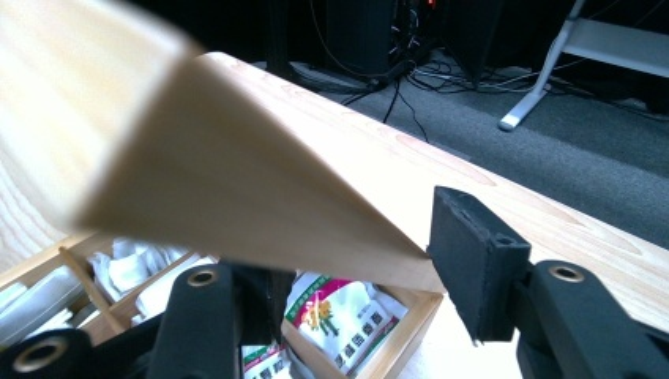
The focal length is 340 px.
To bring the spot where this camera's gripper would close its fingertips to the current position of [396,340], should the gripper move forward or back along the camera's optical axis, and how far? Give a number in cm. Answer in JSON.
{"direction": "forward", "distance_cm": 8.6}

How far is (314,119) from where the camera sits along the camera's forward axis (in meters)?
0.49

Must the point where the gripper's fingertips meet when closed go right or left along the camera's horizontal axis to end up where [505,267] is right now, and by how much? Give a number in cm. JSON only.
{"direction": "right", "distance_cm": 2.6}

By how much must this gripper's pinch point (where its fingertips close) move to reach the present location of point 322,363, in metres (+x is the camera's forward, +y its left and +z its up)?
(0.082, 0.015, -0.093)

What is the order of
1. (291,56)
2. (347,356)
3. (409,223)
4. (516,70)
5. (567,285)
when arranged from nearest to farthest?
(567,285) < (347,356) < (409,223) < (291,56) < (516,70)

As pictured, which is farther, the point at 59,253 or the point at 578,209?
the point at 578,209

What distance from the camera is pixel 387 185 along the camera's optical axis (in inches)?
15.53

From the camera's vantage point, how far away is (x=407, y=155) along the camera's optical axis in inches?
17.03

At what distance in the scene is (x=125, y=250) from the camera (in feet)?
0.84

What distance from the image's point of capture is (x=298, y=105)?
512mm

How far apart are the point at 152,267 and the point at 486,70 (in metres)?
2.08

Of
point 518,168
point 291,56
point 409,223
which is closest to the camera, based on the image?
point 409,223

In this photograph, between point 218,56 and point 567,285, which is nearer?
point 567,285

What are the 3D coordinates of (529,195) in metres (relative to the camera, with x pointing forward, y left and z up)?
(0.385, -0.220, -0.006)

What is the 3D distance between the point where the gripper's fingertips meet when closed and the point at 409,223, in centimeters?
25.4

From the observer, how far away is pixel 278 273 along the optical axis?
0.08m

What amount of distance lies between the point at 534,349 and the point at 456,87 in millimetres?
1965

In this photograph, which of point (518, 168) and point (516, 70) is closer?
point (518, 168)

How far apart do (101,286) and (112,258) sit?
0.112ft

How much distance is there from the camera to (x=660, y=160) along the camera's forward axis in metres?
1.43

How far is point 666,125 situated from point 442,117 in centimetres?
103.8

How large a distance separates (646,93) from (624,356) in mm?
2260

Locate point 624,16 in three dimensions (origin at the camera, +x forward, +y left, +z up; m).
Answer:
(1.519, -1.291, 0.769)

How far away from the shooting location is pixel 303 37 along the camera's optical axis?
62.25 inches

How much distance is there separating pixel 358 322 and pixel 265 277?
0.17 metres

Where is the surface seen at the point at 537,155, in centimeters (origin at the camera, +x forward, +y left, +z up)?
(145.3, -86.6, 14.4)

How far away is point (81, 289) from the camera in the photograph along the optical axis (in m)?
0.24
